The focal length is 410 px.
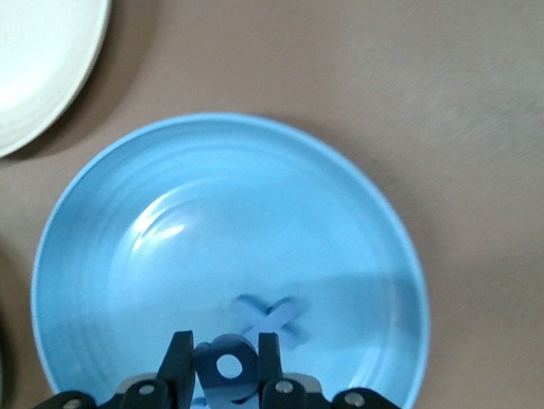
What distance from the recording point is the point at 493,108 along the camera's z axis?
0.19 m

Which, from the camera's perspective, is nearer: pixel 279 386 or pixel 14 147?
pixel 279 386

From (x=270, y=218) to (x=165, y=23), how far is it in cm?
11.5

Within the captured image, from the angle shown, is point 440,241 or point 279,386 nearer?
point 279,386

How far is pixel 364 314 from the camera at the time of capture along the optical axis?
20.2cm

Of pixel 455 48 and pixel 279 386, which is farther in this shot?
pixel 455 48

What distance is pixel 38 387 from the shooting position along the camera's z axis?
245mm

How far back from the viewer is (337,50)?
0.20m

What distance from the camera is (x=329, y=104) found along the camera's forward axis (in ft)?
0.67

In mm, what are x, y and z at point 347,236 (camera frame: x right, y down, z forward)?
(36, 15, 199)

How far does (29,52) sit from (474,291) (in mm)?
268

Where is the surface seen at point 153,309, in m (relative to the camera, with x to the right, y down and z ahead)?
(-0.066, 0.058, 0.223)

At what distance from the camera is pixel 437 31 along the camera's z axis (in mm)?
194

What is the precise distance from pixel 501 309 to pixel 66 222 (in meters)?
0.22

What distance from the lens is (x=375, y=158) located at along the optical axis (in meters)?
0.20

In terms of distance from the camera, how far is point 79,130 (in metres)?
0.22

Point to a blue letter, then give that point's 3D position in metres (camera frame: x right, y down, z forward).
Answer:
[228, 363], at (-0.015, 0.056, 0.144)

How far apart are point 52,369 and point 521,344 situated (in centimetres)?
23.9
